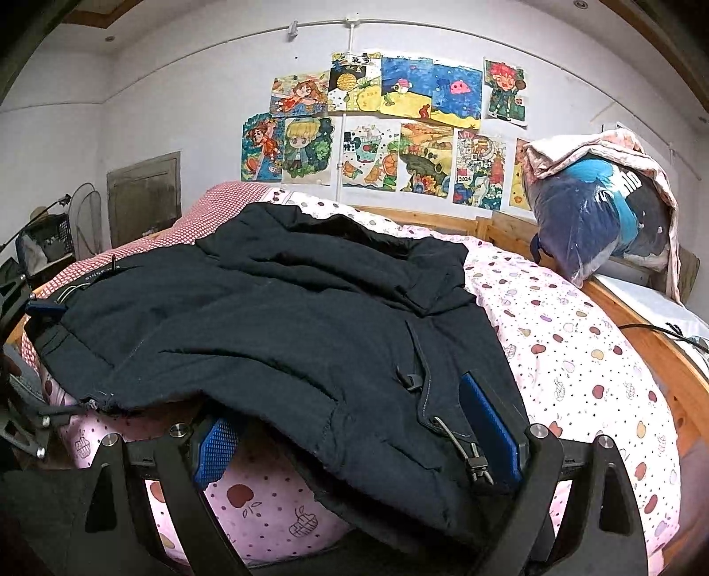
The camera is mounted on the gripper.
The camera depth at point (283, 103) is 104.3cm.
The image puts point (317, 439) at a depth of 9.5cm.
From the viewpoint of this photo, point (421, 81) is 92.4cm away.
